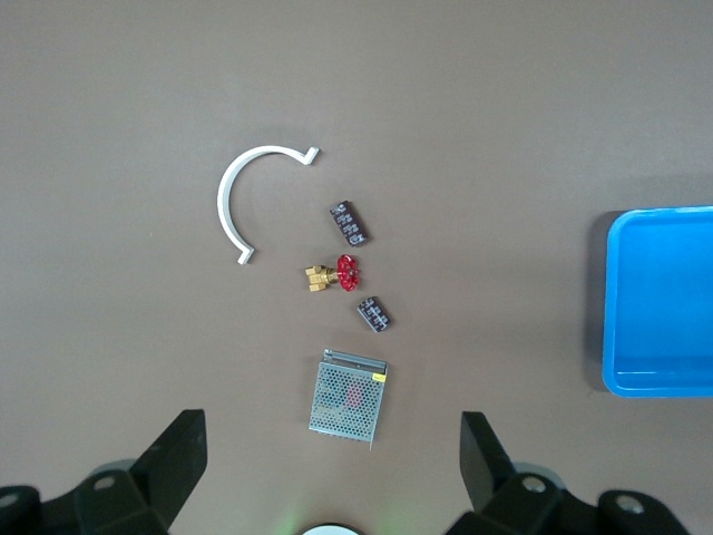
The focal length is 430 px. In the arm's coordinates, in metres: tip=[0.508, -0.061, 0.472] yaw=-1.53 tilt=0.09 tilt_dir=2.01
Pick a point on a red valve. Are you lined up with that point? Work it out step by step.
Red valve: pixel (348, 272)
Where the gripper would land: (380, 274)
Offset right in the image: about -0.044 m
Offset up in the image: about 0.008 m
Image right, in the arm's axes = (cos(yaw), sin(yaw)) = (cos(-1.53), sin(-1.53)) = (0.041, -0.999)
Image up, in the arm's axes = (-sin(yaw), cos(yaw)) = (0.999, 0.041)
Move = offset right * image right + offset up * image up = -0.044 * (0.041, -0.999) + 0.008 * (0.999, 0.041) = (0.006, 0.044) m
Goal = tip + move = (0.508, -0.061) + (0.006, 0.044) = (0.514, -0.017) m
Distance to move = sqrt(0.006^2 + 0.044^2) = 0.044 m
Lined up (within 0.02 m)? 0.044 >= 0.02, so no
